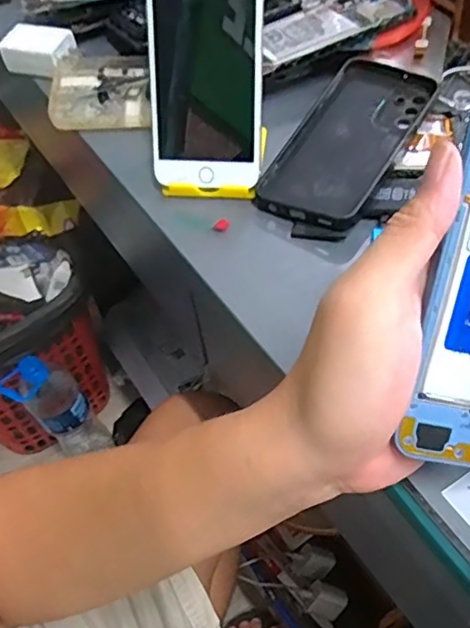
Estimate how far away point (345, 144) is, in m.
0.429
